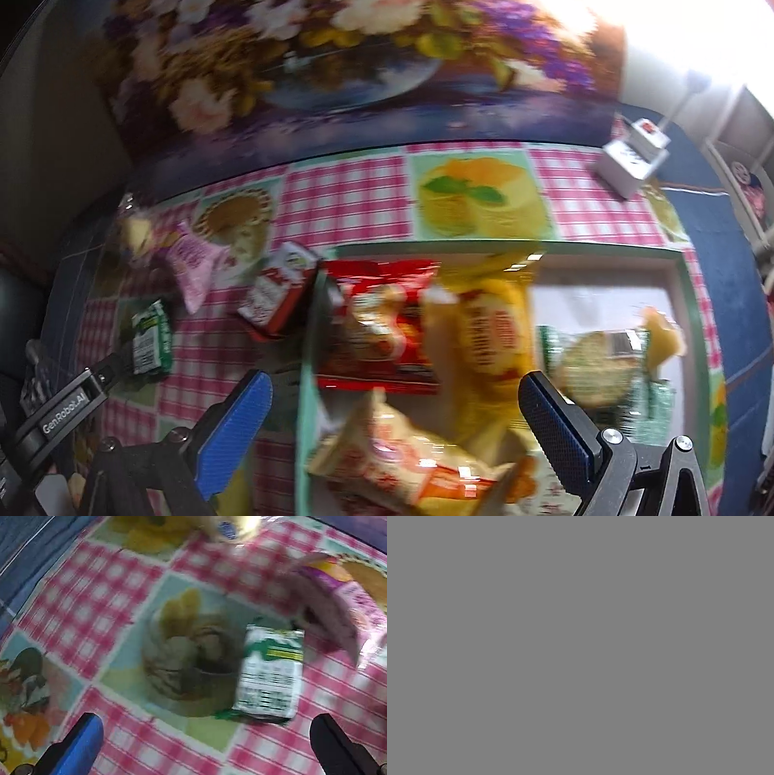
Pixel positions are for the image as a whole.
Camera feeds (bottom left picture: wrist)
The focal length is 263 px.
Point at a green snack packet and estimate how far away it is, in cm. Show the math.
Location: (268, 674)
Opposite edges: (262, 720), (279, 629)
Span in the image = sqrt((279 - 262)**2 + (720 - 629)**2) = 93 px
Real span ~ 6.4 cm
Depth = focal length * real span / span in the image = 263 * 6.4 / 93 = 18.1 cm
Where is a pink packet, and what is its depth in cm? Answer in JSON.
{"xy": [347, 610], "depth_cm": 17.3}
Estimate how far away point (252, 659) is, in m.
0.174
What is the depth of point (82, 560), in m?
0.256
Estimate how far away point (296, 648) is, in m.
0.176
